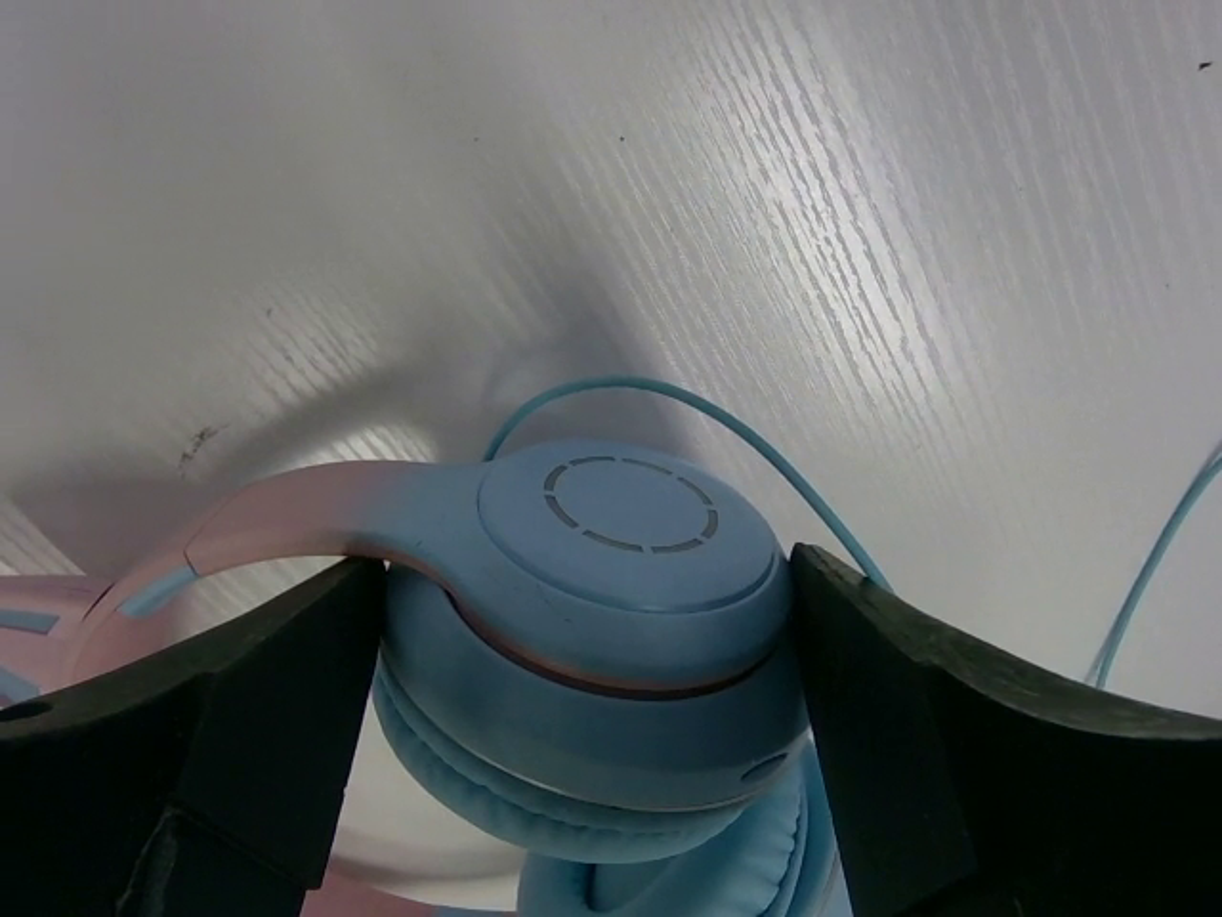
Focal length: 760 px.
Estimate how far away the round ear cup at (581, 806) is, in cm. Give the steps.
Actual span ≈ 5.7 cm
Edges: (384, 729), (690, 849)
Apparent span = √((690 − 384)² + (849 − 729)²) = 329 px
Distance from the camera = focal length × actual span ÷ apparent span = 760 × 5.7 ÷ 329 = 13.2 cm
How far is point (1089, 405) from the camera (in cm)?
18.4
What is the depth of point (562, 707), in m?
0.115
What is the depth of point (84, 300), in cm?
15.6
